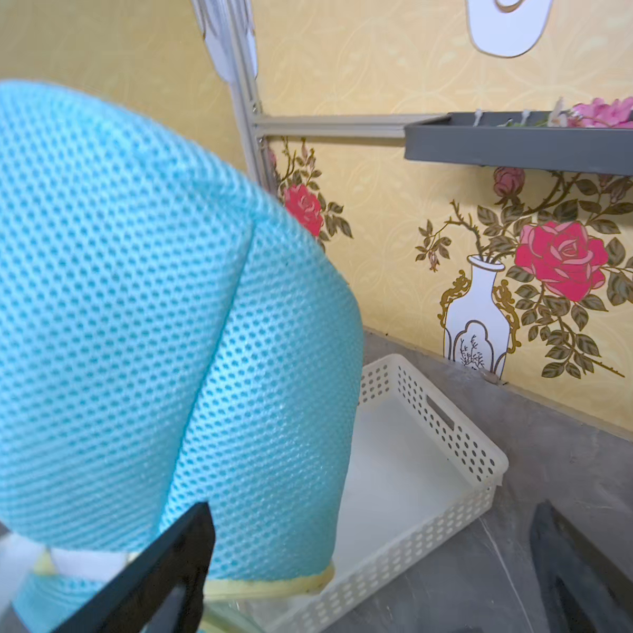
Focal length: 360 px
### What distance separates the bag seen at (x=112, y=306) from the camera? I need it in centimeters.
roughly 10.1 centimeters

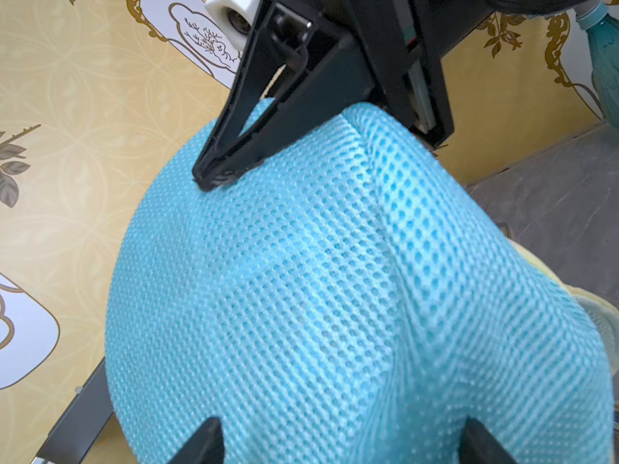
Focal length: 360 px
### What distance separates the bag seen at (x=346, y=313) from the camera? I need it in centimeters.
roughly 10.3 centimeters

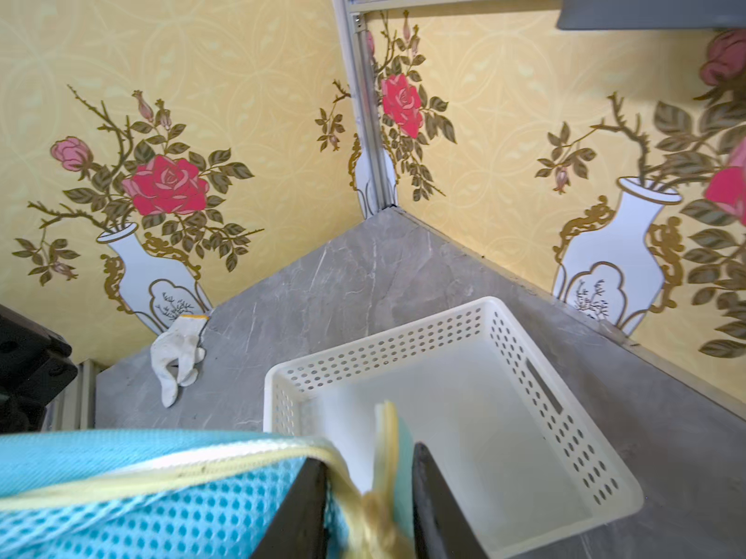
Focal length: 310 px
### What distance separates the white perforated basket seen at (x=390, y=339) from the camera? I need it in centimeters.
roughly 45.9 centimeters

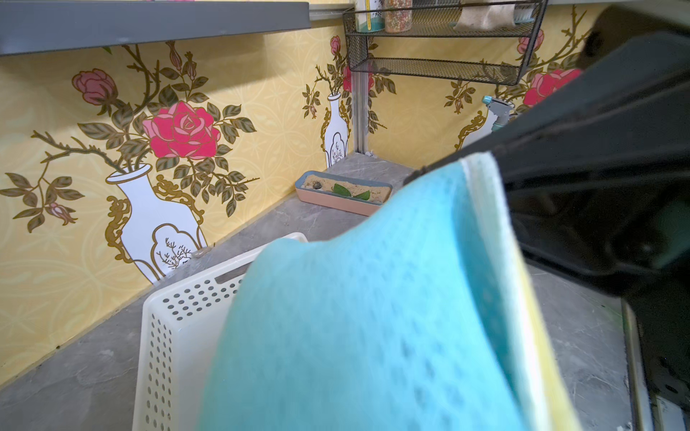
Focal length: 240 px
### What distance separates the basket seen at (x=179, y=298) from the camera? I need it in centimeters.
roughly 38.8 centimeters

